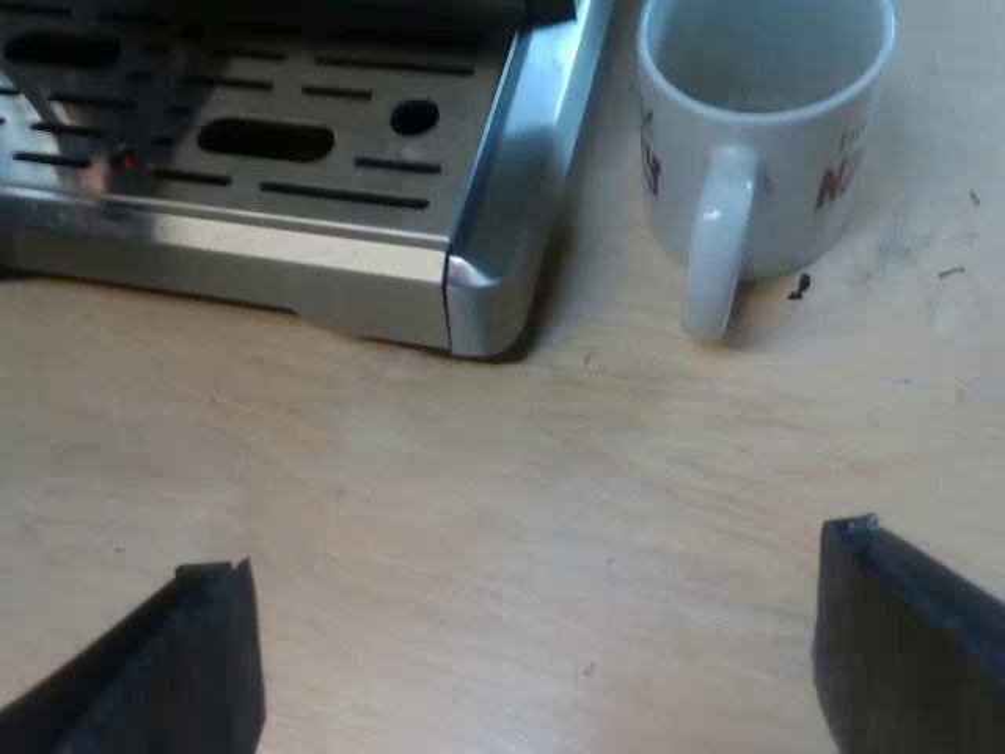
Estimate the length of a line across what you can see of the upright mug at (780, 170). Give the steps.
Real size ≈ 7.6 cm
Opposite edges: (643, 170), (858, 170)
Apparent size = 858 − 643 = 215 px
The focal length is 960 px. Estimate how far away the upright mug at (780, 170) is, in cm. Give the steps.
Depth = focal length × real size ÷ apparent size = 960 × 7.6 ÷ 215 = 33.9 cm
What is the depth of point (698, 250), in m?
0.31
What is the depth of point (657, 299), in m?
0.39
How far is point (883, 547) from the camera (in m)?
0.10
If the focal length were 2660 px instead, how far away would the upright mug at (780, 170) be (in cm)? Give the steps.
Depth = focal length × real size ÷ apparent size = 2660 × 7.6 ÷ 215 = 94.0 cm
